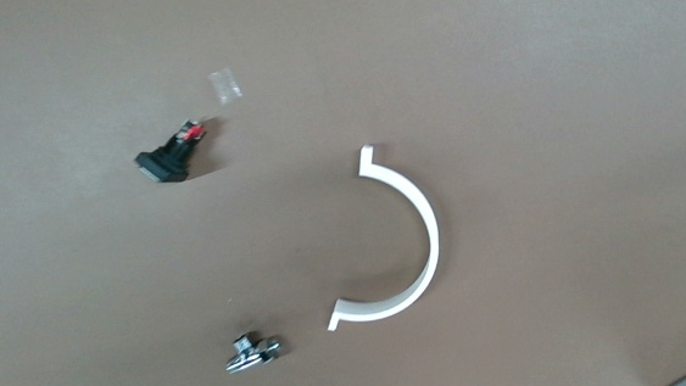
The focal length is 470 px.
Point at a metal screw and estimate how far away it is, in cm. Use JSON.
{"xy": [252, 353], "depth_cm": 52.0}
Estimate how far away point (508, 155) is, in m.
0.449
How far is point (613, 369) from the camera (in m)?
0.506
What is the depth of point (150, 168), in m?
0.432
